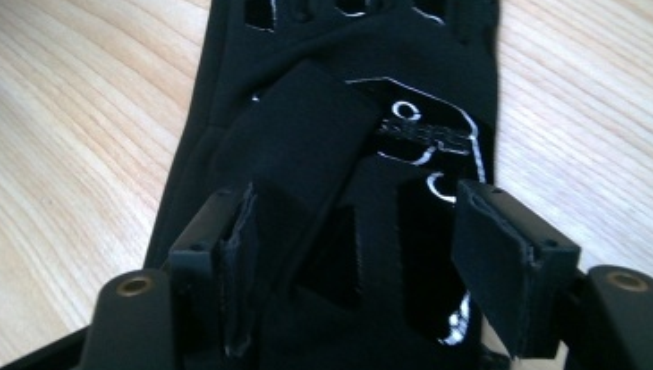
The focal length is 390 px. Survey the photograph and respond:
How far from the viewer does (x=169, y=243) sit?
10.9 centimetres

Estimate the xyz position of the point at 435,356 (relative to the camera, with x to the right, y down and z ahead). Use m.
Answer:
(0.026, 0.041, 0.092)

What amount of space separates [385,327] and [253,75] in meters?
0.078

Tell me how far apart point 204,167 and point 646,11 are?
5.94 inches

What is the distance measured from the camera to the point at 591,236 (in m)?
0.116

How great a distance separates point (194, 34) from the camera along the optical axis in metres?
0.141

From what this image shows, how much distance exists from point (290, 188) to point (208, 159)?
2.7 cm

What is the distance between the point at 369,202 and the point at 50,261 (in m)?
0.108

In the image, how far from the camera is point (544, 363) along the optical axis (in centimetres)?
10.1

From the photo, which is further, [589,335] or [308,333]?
[308,333]

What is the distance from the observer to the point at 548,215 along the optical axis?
0.387ft

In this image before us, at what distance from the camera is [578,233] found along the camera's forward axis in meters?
0.116

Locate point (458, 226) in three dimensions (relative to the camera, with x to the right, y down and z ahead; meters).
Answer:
(0.031, 0.010, 0.093)

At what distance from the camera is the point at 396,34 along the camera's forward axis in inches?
4.41

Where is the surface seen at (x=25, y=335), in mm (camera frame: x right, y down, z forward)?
(-96, 48, 123)

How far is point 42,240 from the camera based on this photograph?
0.129 meters

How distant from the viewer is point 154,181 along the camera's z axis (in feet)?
0.428

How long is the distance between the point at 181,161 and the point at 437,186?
78mm

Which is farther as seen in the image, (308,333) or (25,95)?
(25,95)

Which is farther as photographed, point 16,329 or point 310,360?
point 16,329

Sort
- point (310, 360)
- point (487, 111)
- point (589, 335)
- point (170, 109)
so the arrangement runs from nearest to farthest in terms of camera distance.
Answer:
1. point (589, 335)
2. point (310, 360)
3. point (487, 111)
4. point (170, 109)

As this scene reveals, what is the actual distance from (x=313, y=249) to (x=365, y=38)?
0.062 metres

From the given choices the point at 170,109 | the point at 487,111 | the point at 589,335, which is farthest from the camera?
the point at 170,109
